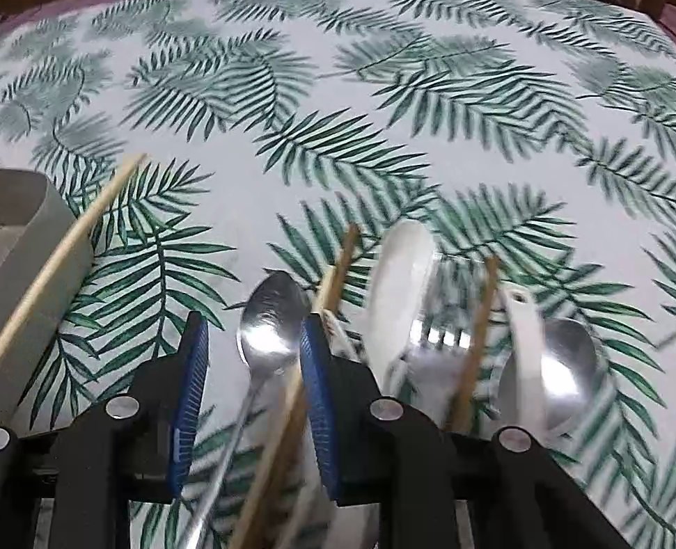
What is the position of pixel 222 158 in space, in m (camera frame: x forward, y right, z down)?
(0.259, -0.073, -0.074)

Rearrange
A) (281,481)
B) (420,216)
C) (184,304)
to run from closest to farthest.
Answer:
(281,481) < (184,304) < (420,216)

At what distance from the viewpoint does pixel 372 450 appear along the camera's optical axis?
0.08m

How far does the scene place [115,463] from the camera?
62 mm

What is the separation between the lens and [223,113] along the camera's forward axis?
289 millimetres

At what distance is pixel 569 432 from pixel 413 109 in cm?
22.2

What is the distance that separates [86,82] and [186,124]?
186 millimetres

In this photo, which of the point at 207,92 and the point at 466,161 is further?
the point at 207,92

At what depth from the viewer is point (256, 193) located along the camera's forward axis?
238mm

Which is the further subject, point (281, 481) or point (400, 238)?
point (400, 238)

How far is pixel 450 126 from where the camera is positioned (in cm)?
26.5

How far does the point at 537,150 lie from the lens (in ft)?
0.81

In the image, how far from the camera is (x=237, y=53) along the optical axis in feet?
1.12

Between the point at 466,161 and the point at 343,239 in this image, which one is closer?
the point at 343,239

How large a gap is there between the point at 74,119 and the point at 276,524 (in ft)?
1.18

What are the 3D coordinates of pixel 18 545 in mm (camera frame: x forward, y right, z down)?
(48, -51, 51)

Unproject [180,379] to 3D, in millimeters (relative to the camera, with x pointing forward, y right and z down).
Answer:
(88, -33, 24)

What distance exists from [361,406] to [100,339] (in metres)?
0.15

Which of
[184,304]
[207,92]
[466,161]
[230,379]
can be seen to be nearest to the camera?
[230,379]

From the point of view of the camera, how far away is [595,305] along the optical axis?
18.3 cm

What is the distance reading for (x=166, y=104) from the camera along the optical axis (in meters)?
0.31

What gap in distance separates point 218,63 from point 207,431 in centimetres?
31.8

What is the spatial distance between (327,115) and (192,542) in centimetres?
26.1
